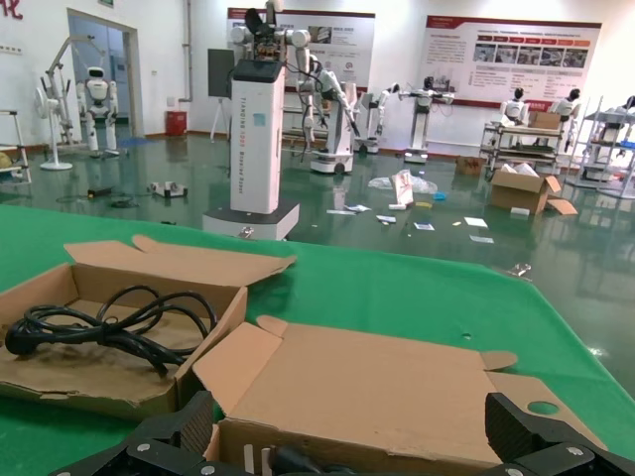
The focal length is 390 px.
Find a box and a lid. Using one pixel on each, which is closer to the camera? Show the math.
Box: at (93, 377), depth ≈ 38.8 cm
Lid: at (186, 263), depth ≈ 60.4 cm
Comparison: 38.8 < 60.4
Answer: box
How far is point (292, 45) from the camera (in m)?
2.530
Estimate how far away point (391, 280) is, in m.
0.660
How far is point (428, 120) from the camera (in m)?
6.477
